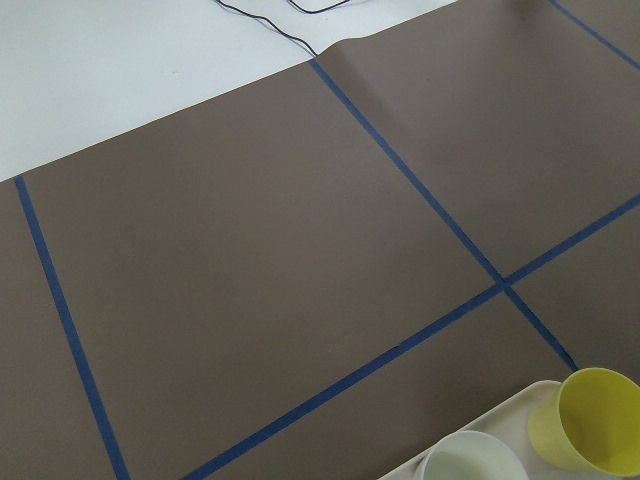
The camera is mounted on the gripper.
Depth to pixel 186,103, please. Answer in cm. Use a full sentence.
The depth of pixel 186,103 is 74.6 centimeters.
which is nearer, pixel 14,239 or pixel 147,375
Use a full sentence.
Between pixel 14,239 and pixel 147,375, the one closer to the camera is pixel 147,375.
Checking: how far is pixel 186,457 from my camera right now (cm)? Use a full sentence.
In camera coordinates, pixel 186,457 has a depth of 40.2 centimeters.
